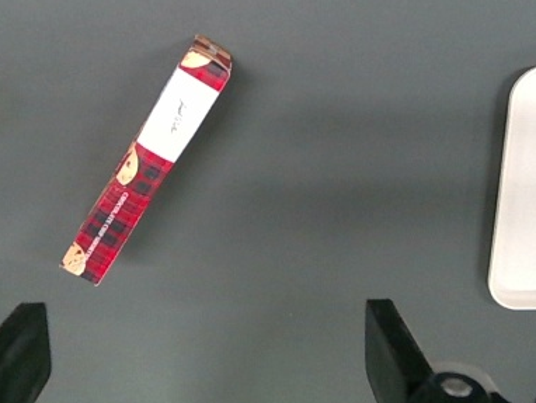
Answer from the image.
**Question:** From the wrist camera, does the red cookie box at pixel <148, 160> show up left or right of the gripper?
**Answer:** left

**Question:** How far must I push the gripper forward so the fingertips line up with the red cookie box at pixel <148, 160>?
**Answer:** 294 mm

